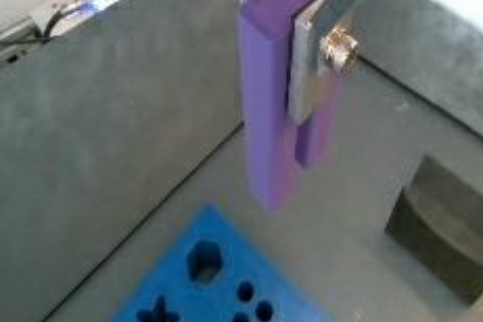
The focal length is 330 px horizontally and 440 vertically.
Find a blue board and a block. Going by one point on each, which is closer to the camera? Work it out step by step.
Blue board: pixel (212, 304), depth ~ 35.0 cm
Block: pixel (444, 220), depth ~ 45.4 cm
Compare the depths: 35.0 < 45.4
Answer: blue board
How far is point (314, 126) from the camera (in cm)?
18.5
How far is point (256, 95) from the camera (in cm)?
14.5
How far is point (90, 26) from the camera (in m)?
0.417
